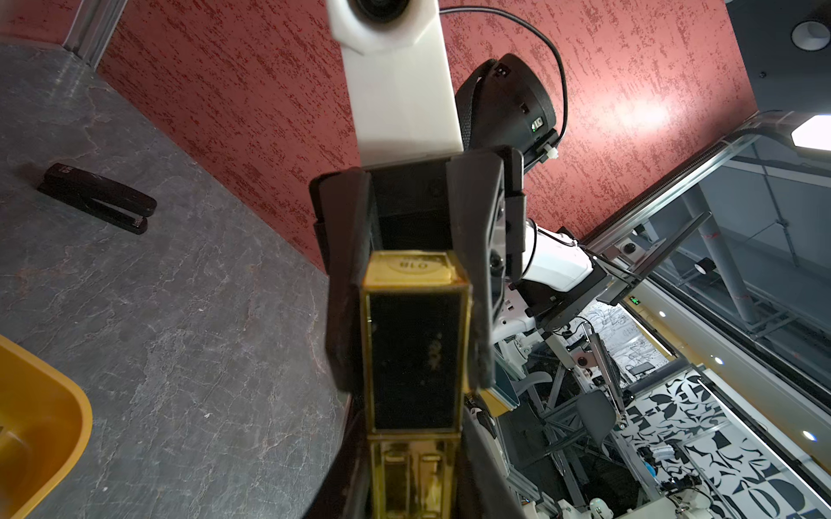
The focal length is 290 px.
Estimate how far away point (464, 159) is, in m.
0.117
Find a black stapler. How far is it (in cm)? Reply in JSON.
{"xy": [97, 197], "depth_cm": 36.9}
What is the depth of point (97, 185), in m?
0.366
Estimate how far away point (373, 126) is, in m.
0.124
